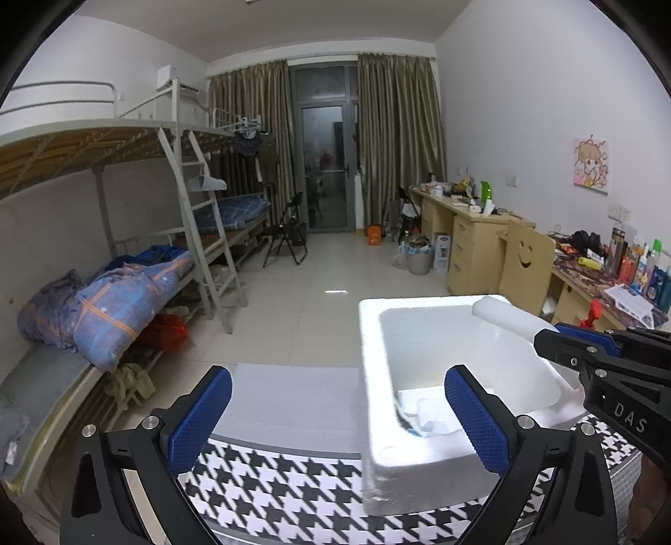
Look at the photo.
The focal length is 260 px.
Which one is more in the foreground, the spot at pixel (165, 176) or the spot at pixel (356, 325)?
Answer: Closer: the spot at pixel (356, 325)
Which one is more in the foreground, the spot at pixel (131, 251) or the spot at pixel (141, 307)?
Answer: Closer: the spot at pixel (141, 307)
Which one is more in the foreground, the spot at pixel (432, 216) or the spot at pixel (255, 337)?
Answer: Closer: the spot at pixel (255, 337)
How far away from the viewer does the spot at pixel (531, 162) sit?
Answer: The depth is 1.33m.
